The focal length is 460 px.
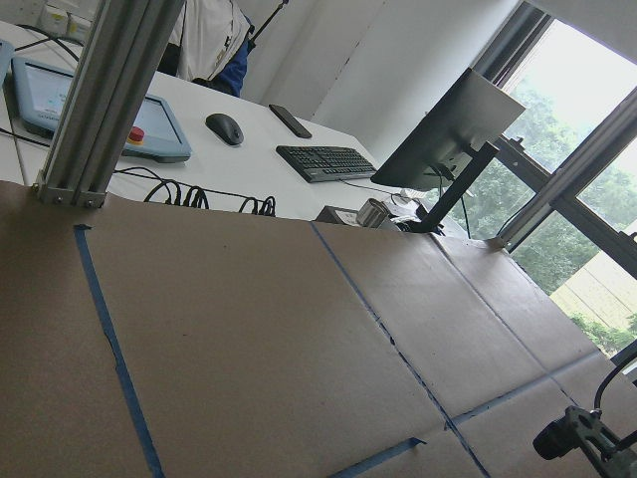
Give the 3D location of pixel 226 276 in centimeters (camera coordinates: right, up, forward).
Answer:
(-11.8, -4.4, 58.9)

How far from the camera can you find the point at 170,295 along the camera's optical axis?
514 mm

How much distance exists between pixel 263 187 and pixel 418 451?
0.679 meters

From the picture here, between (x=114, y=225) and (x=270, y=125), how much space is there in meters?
0.908

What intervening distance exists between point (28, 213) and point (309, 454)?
1.250ft

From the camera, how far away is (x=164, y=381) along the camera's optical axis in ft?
1.407

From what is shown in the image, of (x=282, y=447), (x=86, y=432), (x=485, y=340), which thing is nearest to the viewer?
(x=86, y=432)

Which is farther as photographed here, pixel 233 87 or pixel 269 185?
pixel 233 87

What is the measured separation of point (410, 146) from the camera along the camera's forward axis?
104.1cm

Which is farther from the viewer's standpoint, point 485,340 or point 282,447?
point 485,340

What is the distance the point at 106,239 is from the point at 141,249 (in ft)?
0.128

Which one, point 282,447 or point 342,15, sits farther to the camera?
point 342,15

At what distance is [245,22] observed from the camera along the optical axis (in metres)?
1.655

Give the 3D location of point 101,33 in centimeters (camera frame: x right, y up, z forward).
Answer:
(-19.5, 18.6, 41.2)

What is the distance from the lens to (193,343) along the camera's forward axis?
48.2 centimetres

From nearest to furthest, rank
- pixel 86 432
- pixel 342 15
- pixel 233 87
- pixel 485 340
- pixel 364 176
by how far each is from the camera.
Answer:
pixel 86 432 < pixel 485 340 < pixel 364 176 < pixel 233 87 < pixel 342 15

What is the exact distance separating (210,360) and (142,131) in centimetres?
53.7

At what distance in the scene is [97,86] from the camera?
0.443 m

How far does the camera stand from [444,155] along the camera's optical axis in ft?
3.904

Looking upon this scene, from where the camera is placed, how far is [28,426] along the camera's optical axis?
13.29 inches

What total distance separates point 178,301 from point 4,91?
569mm

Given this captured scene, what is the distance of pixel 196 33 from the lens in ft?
4.976

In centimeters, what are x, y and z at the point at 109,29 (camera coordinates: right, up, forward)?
(-18.7, 19.0, 41.4)
